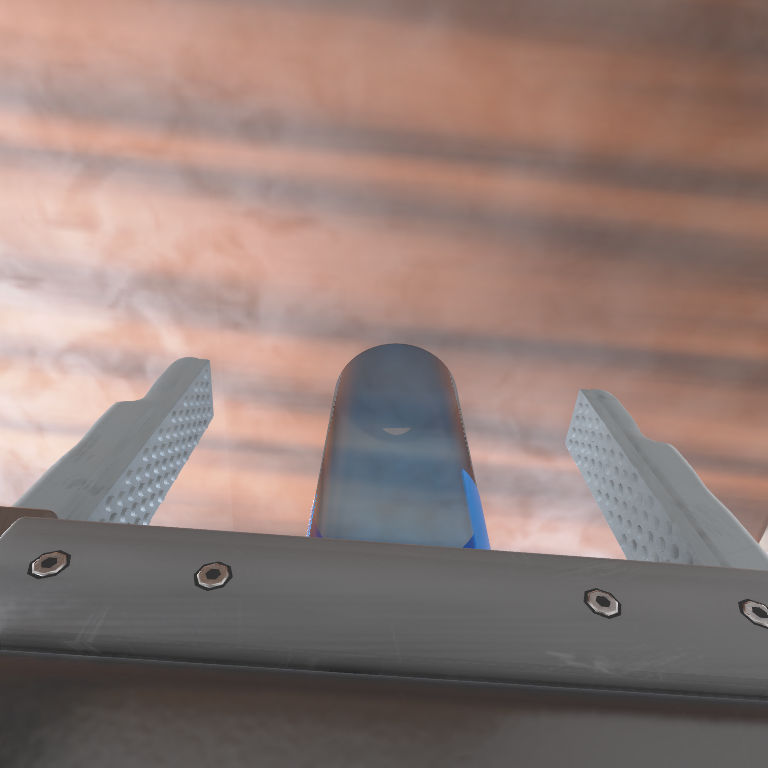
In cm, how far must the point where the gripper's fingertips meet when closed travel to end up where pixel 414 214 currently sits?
12.3

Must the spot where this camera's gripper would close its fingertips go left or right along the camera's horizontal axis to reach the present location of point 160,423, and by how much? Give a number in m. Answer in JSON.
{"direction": "left", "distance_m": 0.055}

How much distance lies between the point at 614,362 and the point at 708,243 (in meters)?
0.070

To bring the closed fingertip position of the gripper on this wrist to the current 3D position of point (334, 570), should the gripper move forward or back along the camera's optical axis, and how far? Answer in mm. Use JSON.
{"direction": "back", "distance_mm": 93}

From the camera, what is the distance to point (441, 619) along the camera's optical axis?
0.213 ft

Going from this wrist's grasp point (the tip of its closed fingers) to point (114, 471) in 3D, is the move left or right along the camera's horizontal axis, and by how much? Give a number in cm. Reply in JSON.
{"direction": "left", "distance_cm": 5.7}

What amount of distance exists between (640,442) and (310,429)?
0.202 meters

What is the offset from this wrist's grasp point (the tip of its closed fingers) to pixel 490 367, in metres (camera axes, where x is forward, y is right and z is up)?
(0.121, 0.054, 0.014)

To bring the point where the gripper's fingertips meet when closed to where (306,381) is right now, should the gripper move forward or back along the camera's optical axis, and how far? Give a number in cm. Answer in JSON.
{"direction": "forward", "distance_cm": 12.6}

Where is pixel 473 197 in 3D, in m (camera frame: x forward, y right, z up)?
(0.247, 0.042, 0.087)

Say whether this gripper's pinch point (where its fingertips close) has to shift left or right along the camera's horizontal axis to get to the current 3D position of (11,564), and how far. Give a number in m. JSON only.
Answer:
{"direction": "left", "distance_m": 0.050}

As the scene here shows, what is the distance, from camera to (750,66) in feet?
0.731

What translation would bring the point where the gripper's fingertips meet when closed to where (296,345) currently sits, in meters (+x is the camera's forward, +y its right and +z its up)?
(0.117, -0.049, 0.026)

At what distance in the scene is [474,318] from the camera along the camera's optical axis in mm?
273

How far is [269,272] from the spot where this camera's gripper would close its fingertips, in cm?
13.2

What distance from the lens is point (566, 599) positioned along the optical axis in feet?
0.228

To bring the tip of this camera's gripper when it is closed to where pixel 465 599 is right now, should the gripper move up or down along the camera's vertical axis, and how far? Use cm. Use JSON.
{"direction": "down", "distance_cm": 2.2}

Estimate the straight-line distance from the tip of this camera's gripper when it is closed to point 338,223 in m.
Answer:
0.124

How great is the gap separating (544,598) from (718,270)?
252mm

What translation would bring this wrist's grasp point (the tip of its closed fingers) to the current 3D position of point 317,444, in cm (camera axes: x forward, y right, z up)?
(14.4, -4.1, -2.9)
